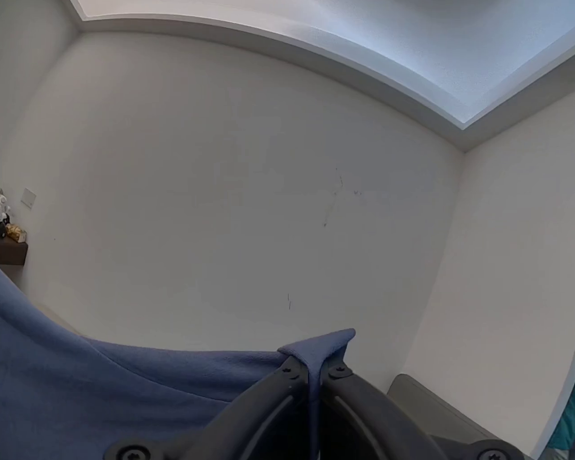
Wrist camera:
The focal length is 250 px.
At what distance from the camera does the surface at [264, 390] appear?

7.6 centimetres.

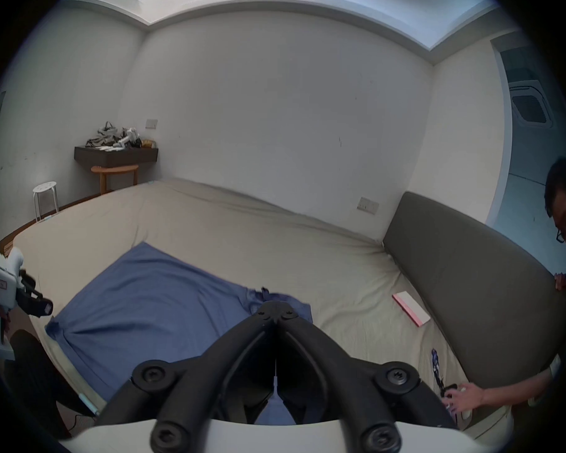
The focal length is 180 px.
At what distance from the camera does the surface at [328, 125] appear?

116.9 centimetres.

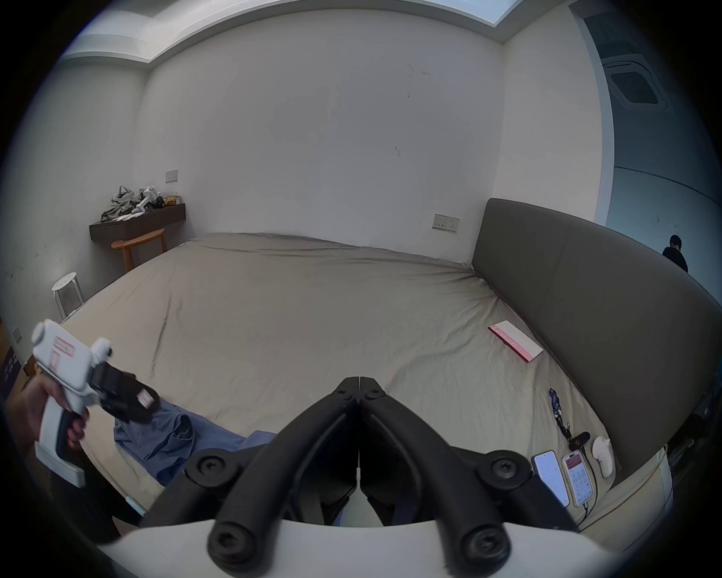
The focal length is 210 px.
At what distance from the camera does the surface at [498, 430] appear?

34.3 centimetres.

